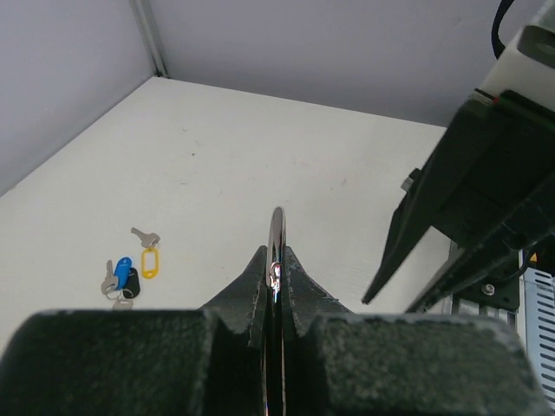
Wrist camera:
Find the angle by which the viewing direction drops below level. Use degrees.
49
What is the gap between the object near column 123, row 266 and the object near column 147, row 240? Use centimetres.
2.6
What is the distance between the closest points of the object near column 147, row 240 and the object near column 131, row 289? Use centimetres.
3.8
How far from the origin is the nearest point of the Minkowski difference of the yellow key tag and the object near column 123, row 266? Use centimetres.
1.3
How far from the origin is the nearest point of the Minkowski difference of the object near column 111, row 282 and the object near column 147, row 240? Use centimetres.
4.5
